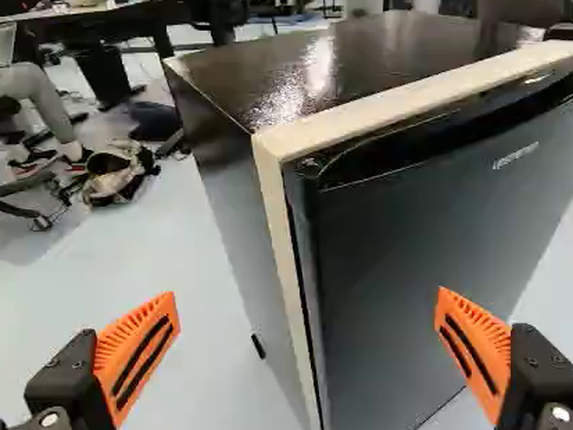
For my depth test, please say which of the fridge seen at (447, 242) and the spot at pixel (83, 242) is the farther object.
spot at pixel (83, 242)
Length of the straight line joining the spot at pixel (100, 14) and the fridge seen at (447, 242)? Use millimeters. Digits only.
1663
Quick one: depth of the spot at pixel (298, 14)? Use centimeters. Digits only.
533.8
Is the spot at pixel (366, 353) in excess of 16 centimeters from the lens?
yes
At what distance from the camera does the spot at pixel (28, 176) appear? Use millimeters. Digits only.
1894
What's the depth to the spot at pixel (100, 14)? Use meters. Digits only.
1.425
